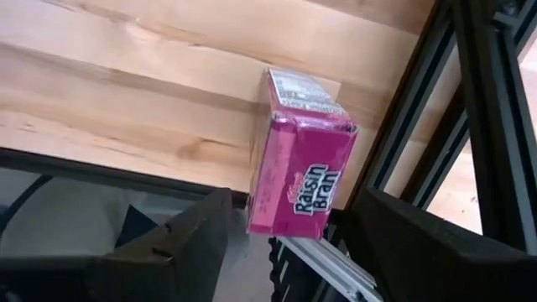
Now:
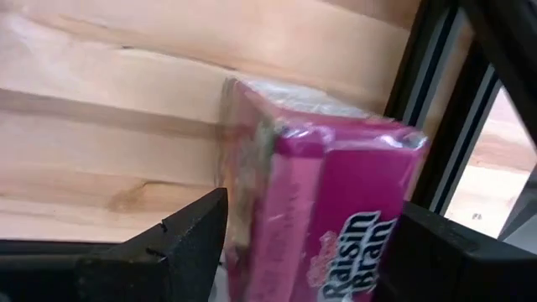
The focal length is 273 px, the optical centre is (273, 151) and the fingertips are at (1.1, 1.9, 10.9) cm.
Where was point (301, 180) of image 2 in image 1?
[283, 143]
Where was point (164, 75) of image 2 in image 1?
[219, 65]
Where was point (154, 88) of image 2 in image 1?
[213, 74]
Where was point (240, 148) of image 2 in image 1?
[263, 121]
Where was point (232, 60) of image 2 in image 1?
[269, 56]
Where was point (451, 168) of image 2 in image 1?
[445, 154]
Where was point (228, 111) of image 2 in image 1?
[263, 94]
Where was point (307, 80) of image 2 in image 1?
[326, 73]
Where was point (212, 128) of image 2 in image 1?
[252, 106]
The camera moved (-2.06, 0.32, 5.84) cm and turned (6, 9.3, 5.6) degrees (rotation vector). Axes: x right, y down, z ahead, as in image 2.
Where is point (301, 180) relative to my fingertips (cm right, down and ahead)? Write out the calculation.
Same point in image 1: (283, 143)
Lens distortion: small
With the camera's turn undone = (283, 143) rotated by (-6, -9.3, -5.6) degrees = (239, 173)
Parallax in x = 239 − 301 = -62 px
Pixels from centre = 239 − 273 = -34 px
Depth = (focal length × move right − pixels from centre × move ahead) / parallax = (273 × (-2.06) − (-34) × 5.84) / (-62) = (-562.38 − (-198.56)) / (-62) = -363.82 / (-62) = 5.9 cm
Right of the camera = (x − centre x) × depth / focal length = (301 − 273) × 5.9 / 273 = 0.6 cm
Down from the camera = (y − centre y) × depth / focal length = (180 − 151) × 5.9 / 273 = 0.6 cm
From the fingertips = (right, down, depth) − fingertips = (0.6, 0.6, 5.9) − (1.1, 1.9, 10.9) = (-0.5, -1.3, -5.0) cm
Would closing now pinch that exact spot? no
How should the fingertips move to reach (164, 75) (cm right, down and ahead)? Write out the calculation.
Same point in image 1: (219, 65)
Lens distortion: small
With the camera's turn undone = (219, 65) rotated by (-6, -9.3, -5.6) degrees = (166, 100)
Parallax in y = 100 − 75 = 25 px
Pixels from centre = 100 − 151 = -51 px
Depth = (focal length × move down − pixels from centre × move ahead) / parallax = (273 × 0.32 − (-51) × 5.84) / 25 = (87.36 − (-297.84)) / 25 = 385.2 / 25 = 15.4 cm
Right of the camera = (x − centre x) × depth / focal length = (164 − 273) × 15.4 / 273 = -6.1 cm
Down from the camera = (y − centre y) × depth / focal length = (75 − 151) × 15.4 / 273 = -4.3 cm
From the fingertips = (right, down, depth) − fingertips = (-6.1, -4.3, 15.4) − (1.1, 1.9, 10.9) = (-7.2, -6.2, 4.5) cm
Would closing now pinch that exact spot? no
